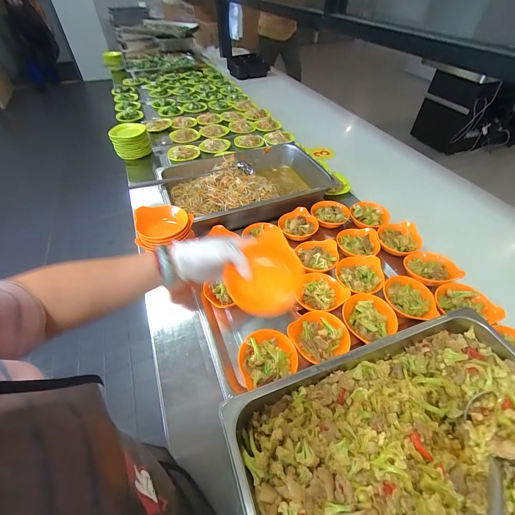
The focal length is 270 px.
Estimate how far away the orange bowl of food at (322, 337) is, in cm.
58.6
